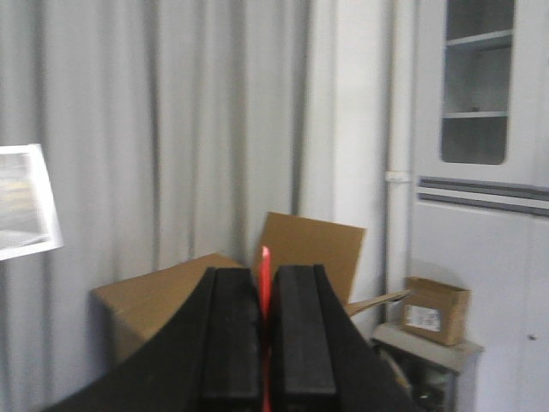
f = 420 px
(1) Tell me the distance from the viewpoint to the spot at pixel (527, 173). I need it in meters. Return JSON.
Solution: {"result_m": 1.36}
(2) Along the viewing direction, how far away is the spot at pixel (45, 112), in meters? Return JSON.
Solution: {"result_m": 1.18}
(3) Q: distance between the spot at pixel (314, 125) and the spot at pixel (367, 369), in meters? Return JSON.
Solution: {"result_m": 1.65}
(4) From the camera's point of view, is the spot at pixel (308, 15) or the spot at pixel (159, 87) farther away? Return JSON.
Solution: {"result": "spot at pixel (308, 15)"}
